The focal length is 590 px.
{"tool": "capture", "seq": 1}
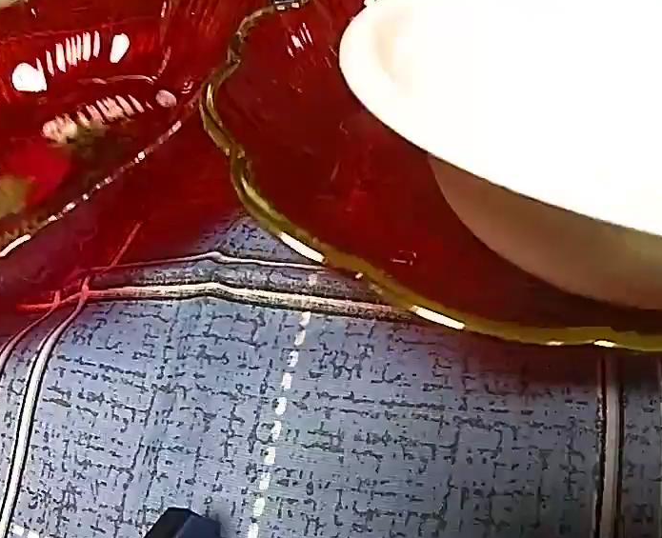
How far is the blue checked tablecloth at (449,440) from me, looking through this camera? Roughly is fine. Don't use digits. eleven centimetres
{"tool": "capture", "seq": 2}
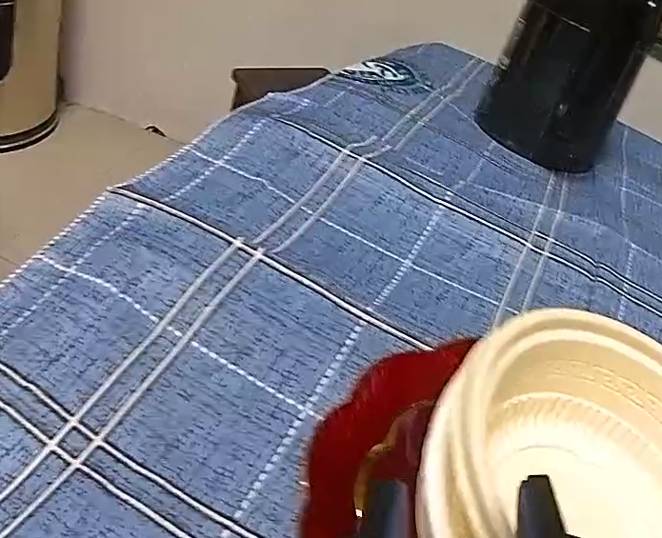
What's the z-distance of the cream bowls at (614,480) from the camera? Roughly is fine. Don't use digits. twenty centimetres
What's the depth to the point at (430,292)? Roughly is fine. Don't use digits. thirty-eight centimetres
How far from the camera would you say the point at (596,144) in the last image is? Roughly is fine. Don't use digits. fifty-eight centimetres
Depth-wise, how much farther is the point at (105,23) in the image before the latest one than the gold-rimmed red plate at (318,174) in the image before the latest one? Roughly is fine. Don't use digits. eight centimetres
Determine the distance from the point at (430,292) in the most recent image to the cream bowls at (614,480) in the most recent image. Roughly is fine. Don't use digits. twenty centimetres
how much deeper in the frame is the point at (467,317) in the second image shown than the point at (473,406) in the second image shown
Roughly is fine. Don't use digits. twenty-one centimetres
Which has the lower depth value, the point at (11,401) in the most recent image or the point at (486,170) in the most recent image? the point at (11,401) in the most recent image
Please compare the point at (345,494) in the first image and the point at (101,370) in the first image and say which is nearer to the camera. the point at (345,494) in the first image
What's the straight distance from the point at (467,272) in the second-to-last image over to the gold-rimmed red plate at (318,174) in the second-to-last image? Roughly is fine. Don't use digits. five centimetres
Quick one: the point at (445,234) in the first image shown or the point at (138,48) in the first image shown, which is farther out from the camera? the point at (138,48) in the first image shown
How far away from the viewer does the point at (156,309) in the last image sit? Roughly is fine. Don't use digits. thirty centimetres
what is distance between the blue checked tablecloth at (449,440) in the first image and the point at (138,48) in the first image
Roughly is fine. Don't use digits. twenty centimetres
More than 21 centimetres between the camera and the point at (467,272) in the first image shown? no
